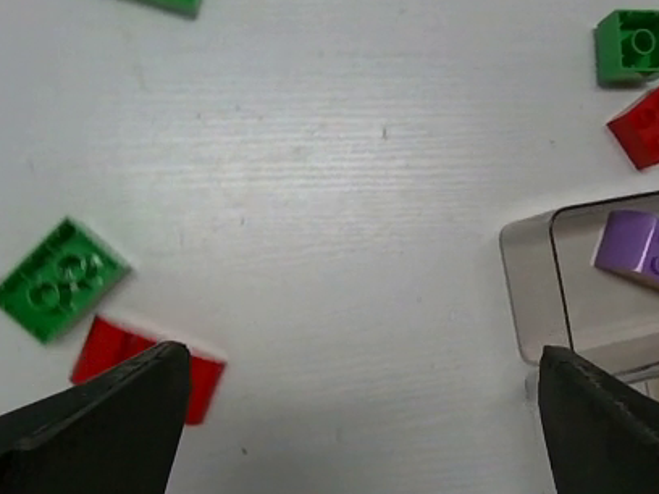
Comparing pixel column 147, row 447 with pixel column 88, row 104, the nearer to the camera is pixel column 147, row 447.
The green brick near column 60, row 278 sits 284mm from the camera.
Pixel column 440, row 205 appears at a camera distance of 324mm.
From the viewpoint of this photo, pixel column 181, row 326 is 306mm away.
Pixel column 88, row 104 lies at a distance from pixel column 147, row 447 of about 224mm.
By my estimate, pixel column 202, row 97 is 314mm from the camera.
Straight-line distance, pixel column 414, row 302 to the green brick near column 60, row 278: 164mm.
Measured from the camera, pixel column 378, row 202 is 321mm away.
